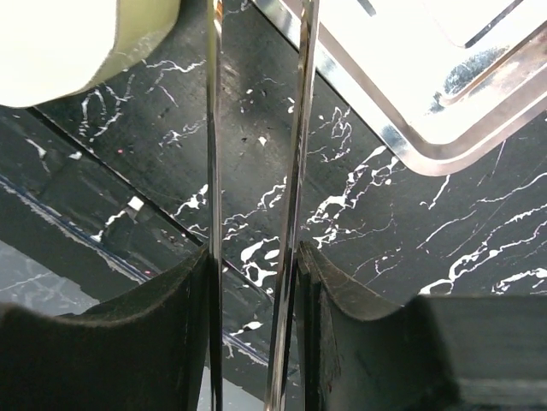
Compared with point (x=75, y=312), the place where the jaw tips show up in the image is higher.
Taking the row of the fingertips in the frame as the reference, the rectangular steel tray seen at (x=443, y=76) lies above it.
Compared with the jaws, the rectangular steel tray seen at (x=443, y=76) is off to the right.
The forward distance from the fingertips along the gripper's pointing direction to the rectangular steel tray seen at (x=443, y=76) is 11.6 centimetres.
